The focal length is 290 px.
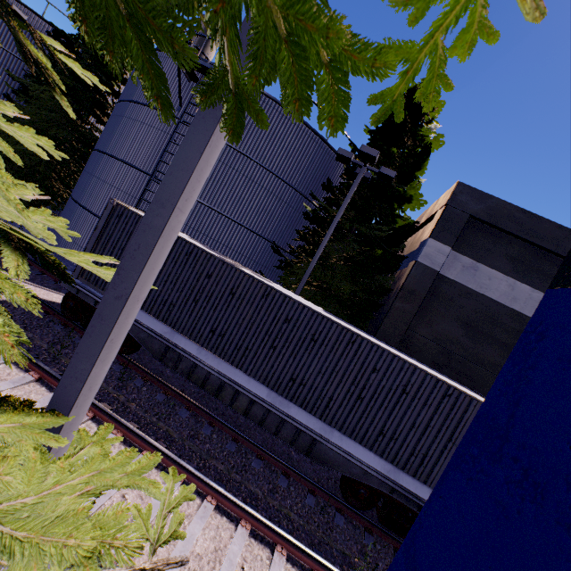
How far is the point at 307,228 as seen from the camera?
14.3 meters

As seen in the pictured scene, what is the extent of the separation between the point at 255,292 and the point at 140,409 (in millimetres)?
4114

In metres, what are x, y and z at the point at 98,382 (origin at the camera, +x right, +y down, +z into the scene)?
(-1.32, 0.69, 2.02)

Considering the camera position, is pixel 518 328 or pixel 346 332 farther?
pixel 518 328

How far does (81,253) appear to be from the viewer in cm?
302

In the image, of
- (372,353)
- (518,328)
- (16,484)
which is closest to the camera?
(16,484)

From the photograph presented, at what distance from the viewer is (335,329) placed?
23.9ft

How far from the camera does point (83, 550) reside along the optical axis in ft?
3.77

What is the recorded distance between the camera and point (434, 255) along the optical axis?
11.2 meters

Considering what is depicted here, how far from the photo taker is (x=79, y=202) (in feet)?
51.2

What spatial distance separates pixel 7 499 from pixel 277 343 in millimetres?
6415

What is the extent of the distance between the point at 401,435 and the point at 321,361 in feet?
8.44

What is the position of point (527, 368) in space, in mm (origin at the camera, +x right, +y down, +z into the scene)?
(729, 248, 859)

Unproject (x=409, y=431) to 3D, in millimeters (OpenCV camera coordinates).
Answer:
(2982, 3521, 6891)

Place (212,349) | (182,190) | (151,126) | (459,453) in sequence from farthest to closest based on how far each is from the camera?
(151,126) > (212,349) > (182,190) > (459,453)

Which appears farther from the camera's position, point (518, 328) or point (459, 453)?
point (518, 328)

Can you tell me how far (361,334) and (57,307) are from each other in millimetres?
9843

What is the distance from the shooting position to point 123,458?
1.64 meters

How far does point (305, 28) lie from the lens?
819mm

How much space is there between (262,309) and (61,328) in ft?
20.1

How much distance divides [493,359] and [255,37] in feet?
43.8

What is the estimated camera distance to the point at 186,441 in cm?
693

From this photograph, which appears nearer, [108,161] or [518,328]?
[518,328]
